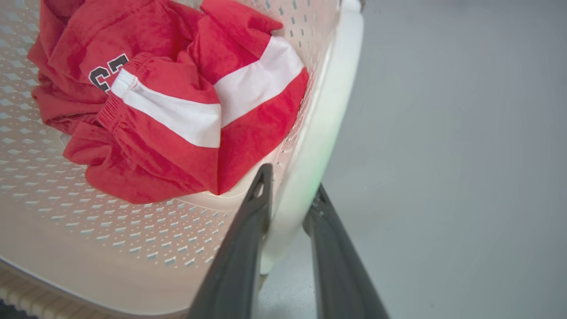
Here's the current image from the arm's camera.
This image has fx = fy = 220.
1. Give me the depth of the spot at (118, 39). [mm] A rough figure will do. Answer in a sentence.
In this image, the depth of the spot at (118, 39) is roughly 186 millimeters.
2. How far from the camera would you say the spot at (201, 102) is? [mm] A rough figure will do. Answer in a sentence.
Looking through the camera, the spot at (201, 102) is about 176 millimeters away.
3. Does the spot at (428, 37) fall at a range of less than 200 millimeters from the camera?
no
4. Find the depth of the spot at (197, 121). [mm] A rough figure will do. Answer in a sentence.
Relative to the camera, the spot at (197, 121) sits at a depth of 176 millimeters.
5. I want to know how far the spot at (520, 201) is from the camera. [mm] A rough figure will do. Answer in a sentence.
The camera is separated from the spot at (520, 201) by 315 millimeters.
